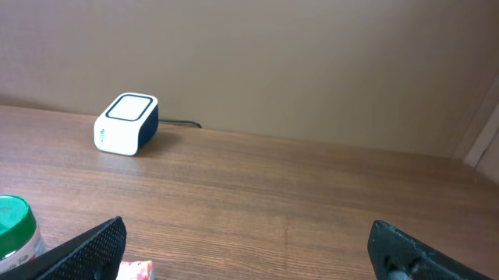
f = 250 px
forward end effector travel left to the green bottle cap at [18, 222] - 9.1 centimetres
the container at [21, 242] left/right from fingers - left 19.4 centimetres
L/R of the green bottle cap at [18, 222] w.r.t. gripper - left
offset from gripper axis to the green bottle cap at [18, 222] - left 19.4 centimetres; down 8.1 centimetres
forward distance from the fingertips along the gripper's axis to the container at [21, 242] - 8.6 centimetres
